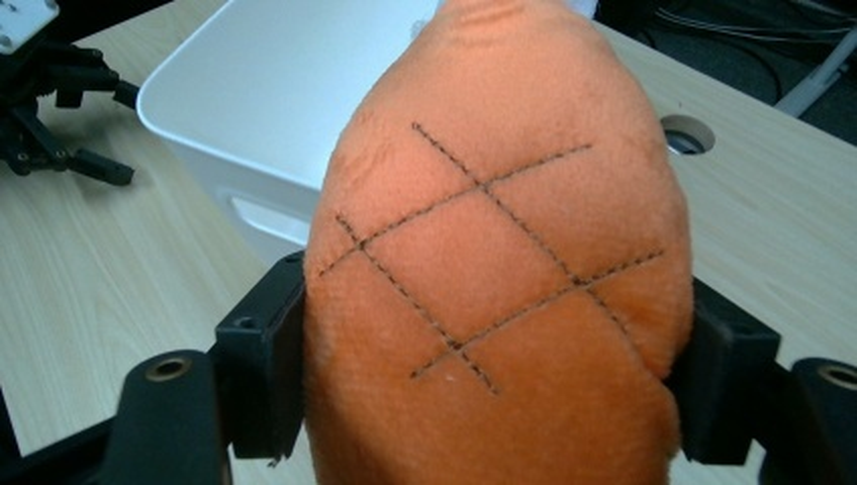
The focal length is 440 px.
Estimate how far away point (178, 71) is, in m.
0.224
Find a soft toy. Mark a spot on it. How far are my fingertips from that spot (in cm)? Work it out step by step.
Where the fingertips would meet: pixel (462, 276), depth: about 11.2 cm
Soft toy: pixel (496, 263), depth: about 6.0 cm
Ahead = object depth - fingertip depth = 6.0 - 11.2 = -5.2 cm
Right of the fingertips: about 0.0 cm
Down from the fingertips: about -0.5 cm
Straight-line distance = sqrt(ahead^2 + right^2 + down^2) = sqrt((-5.2)^2 + 0.0^2 + (-0.5)^2) = 5.2 cm
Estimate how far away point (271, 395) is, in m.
0.069
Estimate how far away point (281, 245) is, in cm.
24.9
